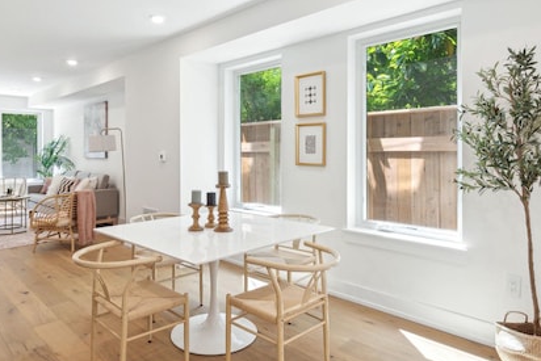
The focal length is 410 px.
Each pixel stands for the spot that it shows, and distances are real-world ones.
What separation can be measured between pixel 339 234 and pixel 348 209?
233mm

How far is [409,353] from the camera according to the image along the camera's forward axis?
8.96 feet

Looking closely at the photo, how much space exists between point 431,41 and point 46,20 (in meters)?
3.41

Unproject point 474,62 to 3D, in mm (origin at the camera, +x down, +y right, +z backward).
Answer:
(-790, 1340, -2810)

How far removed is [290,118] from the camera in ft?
13.0

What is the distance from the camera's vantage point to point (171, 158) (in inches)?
178

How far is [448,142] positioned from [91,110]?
6.37 meters

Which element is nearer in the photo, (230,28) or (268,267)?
(268,267)

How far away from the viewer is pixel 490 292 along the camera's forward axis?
2854mm

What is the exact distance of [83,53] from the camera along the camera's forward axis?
493 centimetres

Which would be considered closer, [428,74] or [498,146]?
[498,146]

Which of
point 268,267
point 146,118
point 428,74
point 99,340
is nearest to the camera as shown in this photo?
point 268,267

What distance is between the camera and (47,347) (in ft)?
8.56

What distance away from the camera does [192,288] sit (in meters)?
3.77

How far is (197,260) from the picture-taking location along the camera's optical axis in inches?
80.3

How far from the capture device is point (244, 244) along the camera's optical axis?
2.41 meters

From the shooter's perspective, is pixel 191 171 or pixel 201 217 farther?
pixel 191 171

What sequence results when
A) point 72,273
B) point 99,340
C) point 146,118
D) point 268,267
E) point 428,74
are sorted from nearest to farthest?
point 268,267 < point 99,340 < point 428,74 < point 72,273 < point 146,118

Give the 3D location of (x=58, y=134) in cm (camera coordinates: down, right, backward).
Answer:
(-100, -460, -854)

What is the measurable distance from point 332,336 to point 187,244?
1.24 meters

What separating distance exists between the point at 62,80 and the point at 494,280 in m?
6.74

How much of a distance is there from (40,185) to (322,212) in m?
6.04

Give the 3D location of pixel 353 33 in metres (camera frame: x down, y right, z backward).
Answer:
(-1.23, 0.69, -3.44)
